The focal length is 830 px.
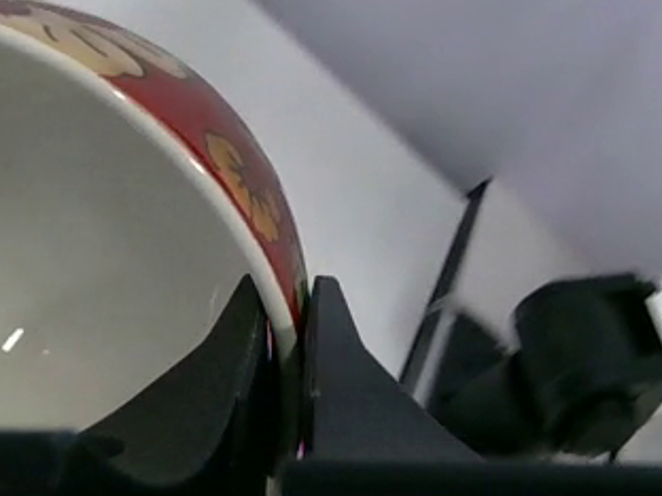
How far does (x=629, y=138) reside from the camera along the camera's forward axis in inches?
27.76

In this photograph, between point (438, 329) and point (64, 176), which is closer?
point (64, 176)

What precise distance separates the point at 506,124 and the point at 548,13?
0.105 metres

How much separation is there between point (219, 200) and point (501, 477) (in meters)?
0.085

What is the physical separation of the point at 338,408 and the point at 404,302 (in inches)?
20.08

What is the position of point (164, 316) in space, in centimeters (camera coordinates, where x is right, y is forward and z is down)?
(-3.5, 17.5, 1.4)

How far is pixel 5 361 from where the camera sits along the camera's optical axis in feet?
0.589

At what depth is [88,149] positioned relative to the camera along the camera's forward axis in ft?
0.536

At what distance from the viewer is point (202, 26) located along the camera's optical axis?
2.059 ft

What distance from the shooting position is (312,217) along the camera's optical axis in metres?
0.581

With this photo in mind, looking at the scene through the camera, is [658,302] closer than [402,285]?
Yes

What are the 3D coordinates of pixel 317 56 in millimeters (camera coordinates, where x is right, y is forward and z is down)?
(-12, 746, -175)

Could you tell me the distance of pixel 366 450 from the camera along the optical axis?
3.4 centimetres

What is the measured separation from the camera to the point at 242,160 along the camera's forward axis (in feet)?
0.430

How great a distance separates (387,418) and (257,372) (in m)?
0.020

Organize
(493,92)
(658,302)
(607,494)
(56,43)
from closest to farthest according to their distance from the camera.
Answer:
1. (607,494)
2. (56,43)
3. (658,302)
4. (493,92)

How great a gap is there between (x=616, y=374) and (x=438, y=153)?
1.222 ft

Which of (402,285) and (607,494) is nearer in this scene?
(607,494)

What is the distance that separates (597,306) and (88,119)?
35.3 cm

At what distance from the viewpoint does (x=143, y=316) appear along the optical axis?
0.177 meters

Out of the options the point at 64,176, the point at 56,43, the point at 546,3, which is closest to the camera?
the point at 56,43

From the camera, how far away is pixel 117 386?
17.8 cm

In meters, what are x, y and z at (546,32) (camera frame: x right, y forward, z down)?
(0.178, 0.676, -0.178)
